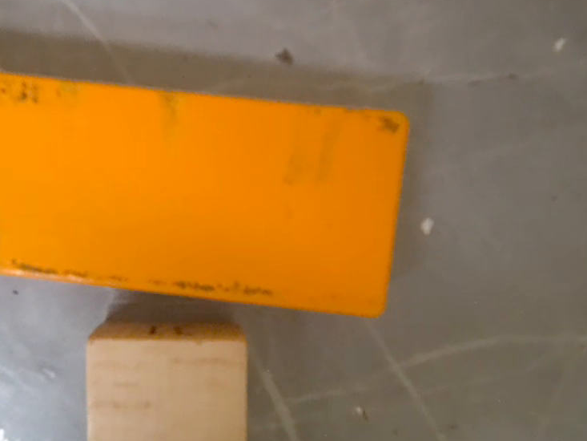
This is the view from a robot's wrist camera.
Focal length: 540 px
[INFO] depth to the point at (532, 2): 10.6 cm
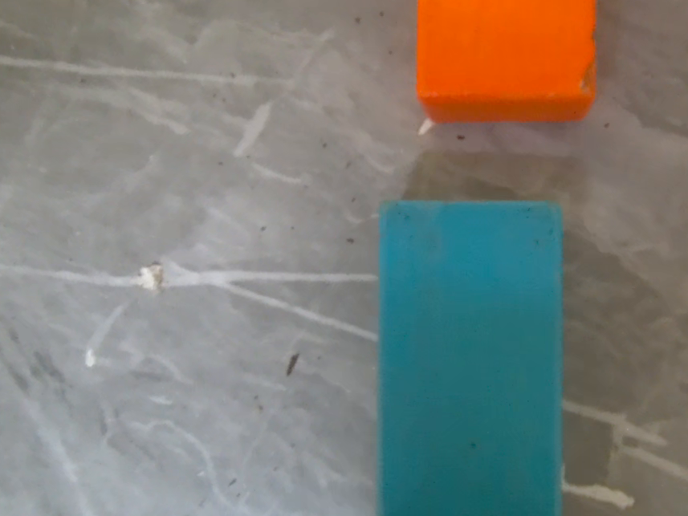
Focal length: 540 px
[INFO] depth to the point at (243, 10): 11.1 cm
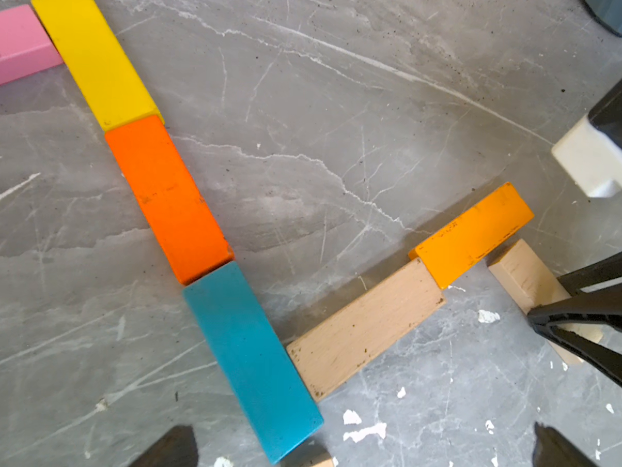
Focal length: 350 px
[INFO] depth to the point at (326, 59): 25.5 cm
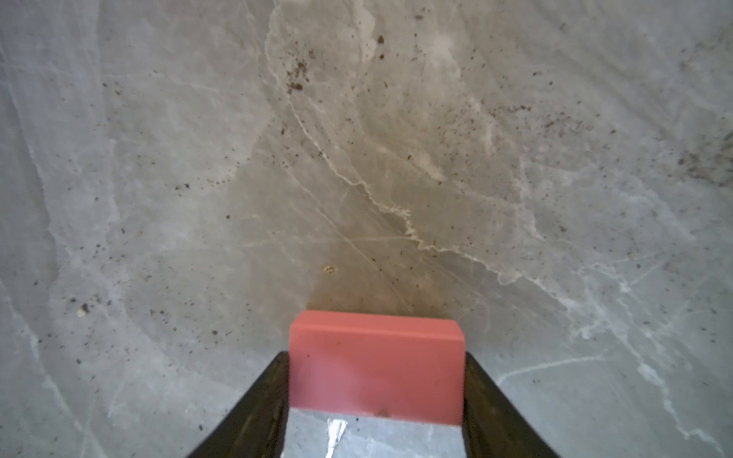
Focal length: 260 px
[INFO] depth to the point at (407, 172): 10.2 cm
